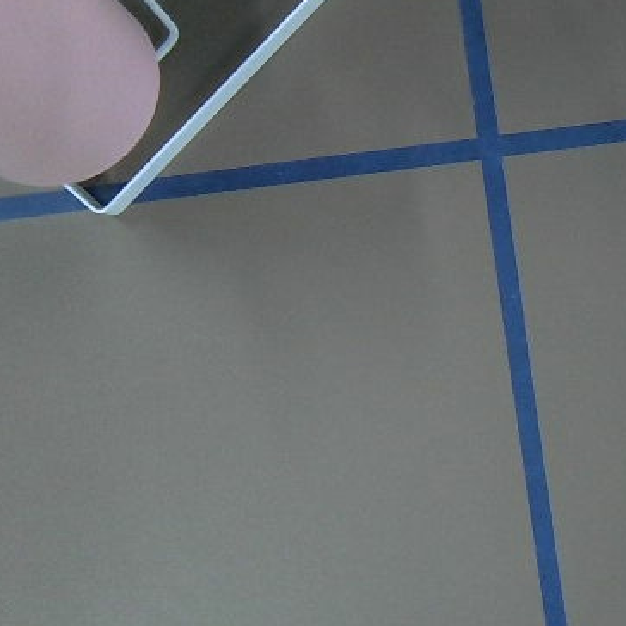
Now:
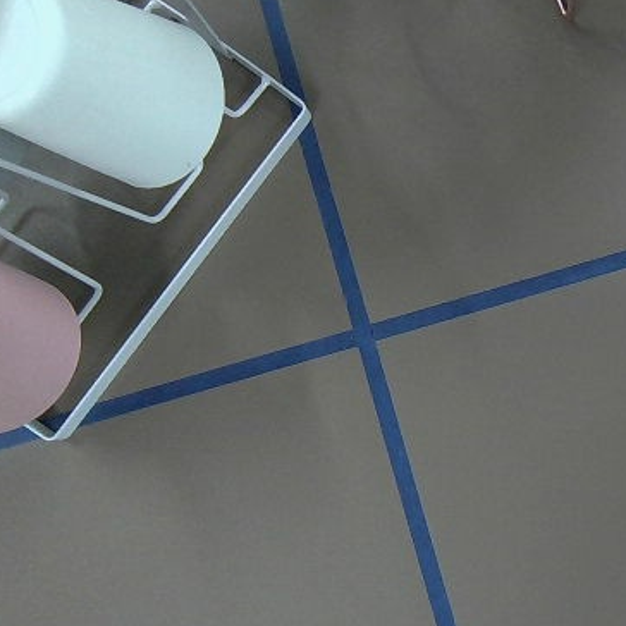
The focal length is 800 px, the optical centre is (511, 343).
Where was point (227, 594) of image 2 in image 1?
[291, 425]
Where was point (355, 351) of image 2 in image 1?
[476, 165]
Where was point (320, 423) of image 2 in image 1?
[423, 246]
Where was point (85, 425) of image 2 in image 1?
[140, 202]
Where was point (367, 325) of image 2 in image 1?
[494, 136]
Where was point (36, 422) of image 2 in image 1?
[81, 188]
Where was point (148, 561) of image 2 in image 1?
[202, 375]
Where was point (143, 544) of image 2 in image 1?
[198, 354]
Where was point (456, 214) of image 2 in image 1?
[623, 15]
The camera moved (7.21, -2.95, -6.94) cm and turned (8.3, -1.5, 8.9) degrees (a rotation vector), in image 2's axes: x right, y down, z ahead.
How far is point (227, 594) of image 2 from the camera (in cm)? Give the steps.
Same point in image 1: (291, 425)
Lens distortion: small
Corrected for the turn = (291, 425) rotated by (-8.3, 1.5, -8.9) degrees = (332, 576)
Shift in x = 332 - 227 = 105 px
Pixels from centre = 332 - 511 = -179 px
Depth = (focal length * move right - pixels from centre * move ahead) / shift = (800 * 7.21 - (-179) * (-6.94)) / 105 = (5768 - 1242.26) / 105 = 4525.74 / 105 = 43.1 cm
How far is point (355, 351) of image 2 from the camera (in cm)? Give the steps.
Same point in image 1: (476, 165)
Lens distortion: small
Corrected for the turn = (476, 165) rotated by (-8.3, 1.5, -8.9) degrees = (480, 289)
Shift in x = 480 - 355 = 125 px
Pixels from centre = 480 - 511 = -31 px
Depth = (focal length * move right - pixels from centre * move ahead) / shift = (800 * 7.21 - (-31) * (-6.94)) / 125 = (5768 - 215.14) / 125 = 5552.86 / 125 = 44.4 cm
